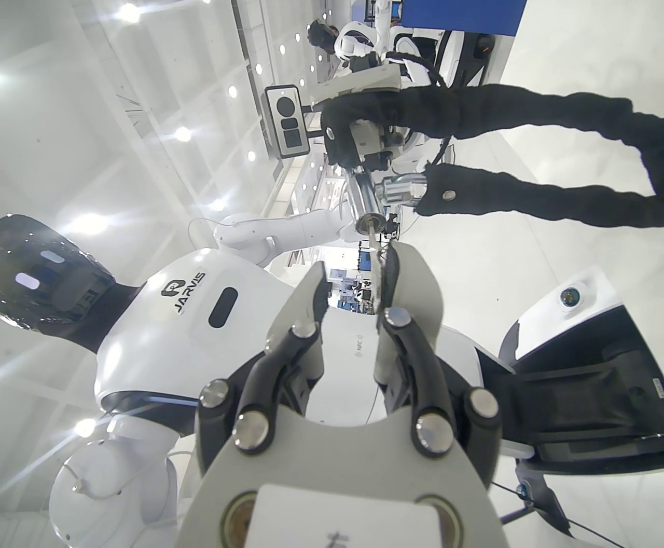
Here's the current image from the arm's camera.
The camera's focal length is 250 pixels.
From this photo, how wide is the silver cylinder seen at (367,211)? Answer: About 2 cm
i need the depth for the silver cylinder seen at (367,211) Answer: About 15 cm
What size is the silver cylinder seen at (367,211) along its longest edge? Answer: About 4 cm
